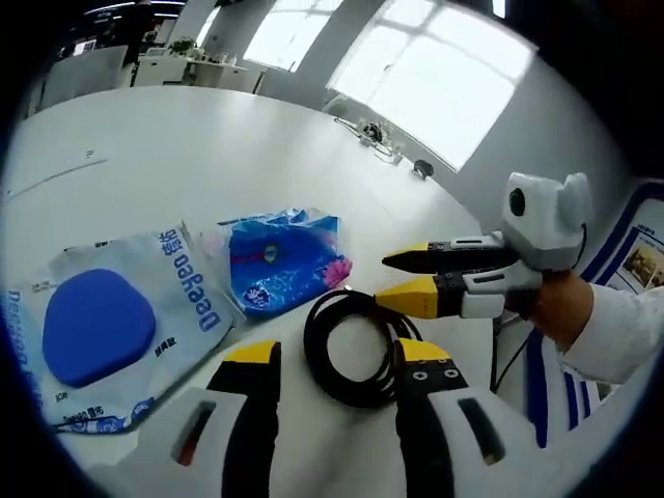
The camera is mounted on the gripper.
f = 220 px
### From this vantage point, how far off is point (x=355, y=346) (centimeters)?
~18.1cm.

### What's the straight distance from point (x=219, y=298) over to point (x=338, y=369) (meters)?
~0.106m.

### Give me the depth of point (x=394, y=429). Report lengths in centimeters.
~13.1cm.

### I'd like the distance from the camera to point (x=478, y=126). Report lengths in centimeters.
~141.5cm.

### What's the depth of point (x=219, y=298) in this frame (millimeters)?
~128mm.

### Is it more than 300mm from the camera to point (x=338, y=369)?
No.

